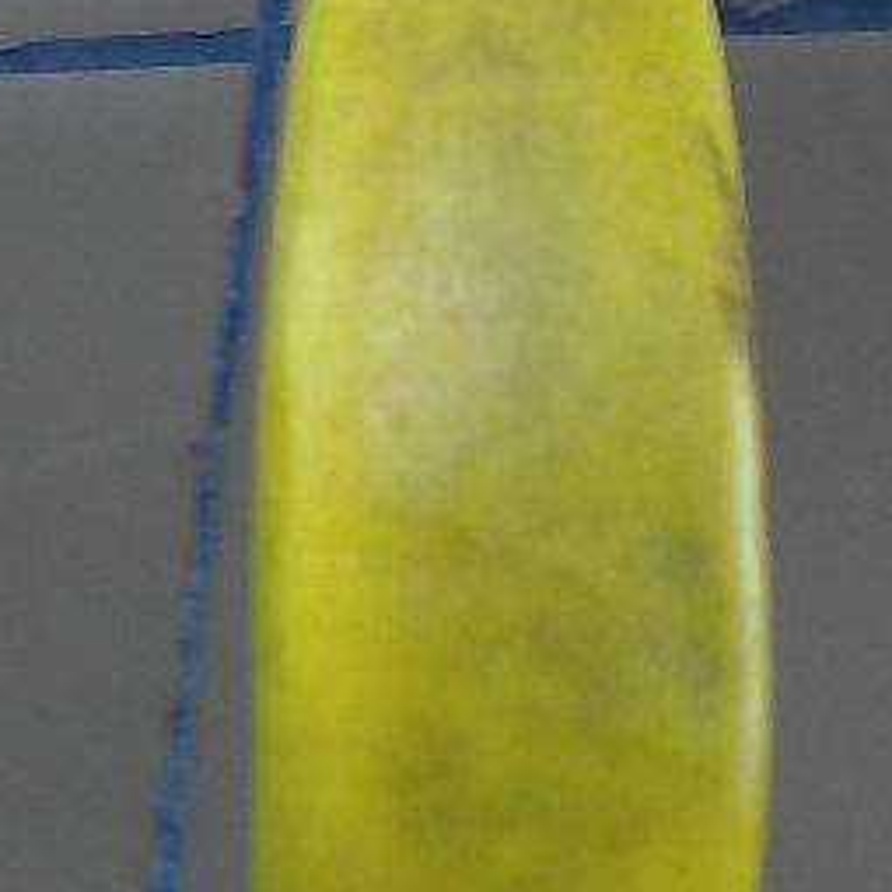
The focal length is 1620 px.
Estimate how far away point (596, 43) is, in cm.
11.4
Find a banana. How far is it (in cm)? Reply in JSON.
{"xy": [508, 428], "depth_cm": 10.2}
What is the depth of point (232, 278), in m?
0.438
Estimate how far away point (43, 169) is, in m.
0.484
